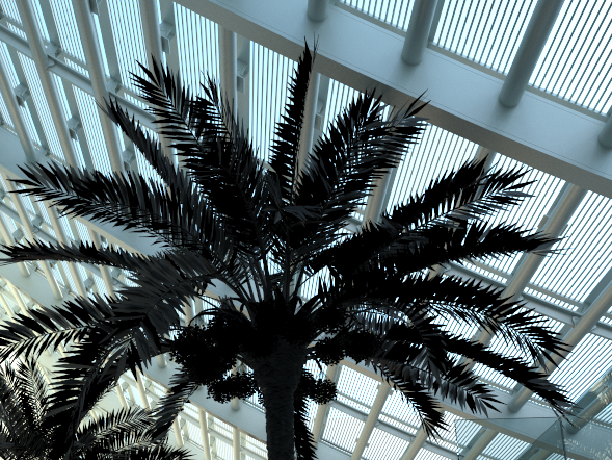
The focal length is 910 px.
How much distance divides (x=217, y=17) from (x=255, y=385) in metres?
3.43

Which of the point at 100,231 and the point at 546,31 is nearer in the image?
the point at 546,31

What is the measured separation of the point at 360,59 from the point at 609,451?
5755mm

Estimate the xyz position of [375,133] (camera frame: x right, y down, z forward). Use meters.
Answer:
(0.48, -0.64, 6.64)

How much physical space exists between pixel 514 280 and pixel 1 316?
1991 centimetres

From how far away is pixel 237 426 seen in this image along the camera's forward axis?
1950 cm

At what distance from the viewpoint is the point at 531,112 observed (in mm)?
8682

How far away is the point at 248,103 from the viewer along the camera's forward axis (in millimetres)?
11259

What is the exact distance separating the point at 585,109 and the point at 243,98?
4.07 m

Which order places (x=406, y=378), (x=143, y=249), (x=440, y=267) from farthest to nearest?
(x=143, y=249) > (x=440, y=267) > (x=406, y=378)

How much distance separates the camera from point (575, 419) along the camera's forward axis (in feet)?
13.3

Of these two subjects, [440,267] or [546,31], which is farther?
[440,267]

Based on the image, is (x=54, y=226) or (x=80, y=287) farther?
(x=80, y=287)

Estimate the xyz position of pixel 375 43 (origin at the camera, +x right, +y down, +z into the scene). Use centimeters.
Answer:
(63, -163, 895)

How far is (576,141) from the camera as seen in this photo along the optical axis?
337 inches

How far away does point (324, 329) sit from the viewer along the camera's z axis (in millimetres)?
7572

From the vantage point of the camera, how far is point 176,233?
24.3 feet

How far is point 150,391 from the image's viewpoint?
23052 millimetres

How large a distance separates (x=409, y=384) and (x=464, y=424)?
515cm

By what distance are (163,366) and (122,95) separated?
8735 mm

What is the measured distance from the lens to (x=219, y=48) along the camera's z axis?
33.0ft

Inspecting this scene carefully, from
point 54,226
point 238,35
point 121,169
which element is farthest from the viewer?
point 54,226

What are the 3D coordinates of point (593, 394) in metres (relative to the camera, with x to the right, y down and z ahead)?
(1.24, 0.69, 3.86)
